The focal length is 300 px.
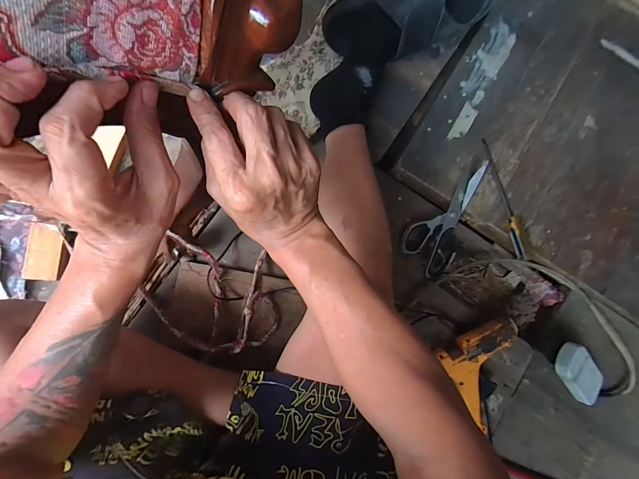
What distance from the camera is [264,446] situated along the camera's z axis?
31.3 cm

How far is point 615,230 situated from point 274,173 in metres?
0.71

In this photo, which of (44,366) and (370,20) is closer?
(44,366)

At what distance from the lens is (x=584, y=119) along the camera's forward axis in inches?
22.85

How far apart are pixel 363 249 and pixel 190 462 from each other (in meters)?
0.35

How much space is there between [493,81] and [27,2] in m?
0.66

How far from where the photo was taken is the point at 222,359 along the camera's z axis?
1.515 ft

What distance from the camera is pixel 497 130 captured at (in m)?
0.56

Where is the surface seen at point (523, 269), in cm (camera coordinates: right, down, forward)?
(39.1, 5.8, 57.7)

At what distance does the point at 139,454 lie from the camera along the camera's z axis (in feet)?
1.12

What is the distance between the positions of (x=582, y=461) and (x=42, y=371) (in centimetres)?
78.6

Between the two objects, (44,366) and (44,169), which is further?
(44,366)

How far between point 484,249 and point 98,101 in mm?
603

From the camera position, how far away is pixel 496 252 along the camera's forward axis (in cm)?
58.7

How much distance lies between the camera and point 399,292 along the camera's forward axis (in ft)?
1.77

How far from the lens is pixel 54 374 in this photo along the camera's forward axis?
9.62 inches

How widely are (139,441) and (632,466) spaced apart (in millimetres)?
780

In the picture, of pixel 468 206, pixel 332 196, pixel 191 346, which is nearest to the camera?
pixel 332 196

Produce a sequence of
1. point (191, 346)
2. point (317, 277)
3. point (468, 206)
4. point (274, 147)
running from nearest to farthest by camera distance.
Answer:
point (274, 147) → point (317, 277) → point (191, 346) → point (468, 206)

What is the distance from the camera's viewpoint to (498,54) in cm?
57.3

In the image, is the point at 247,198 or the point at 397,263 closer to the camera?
the point at 247,198

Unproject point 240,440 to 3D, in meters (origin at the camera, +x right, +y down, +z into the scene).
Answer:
(-0.093, 0.236, 0.354)

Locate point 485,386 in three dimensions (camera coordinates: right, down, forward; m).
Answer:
(0.274, 0.243, 0.497)
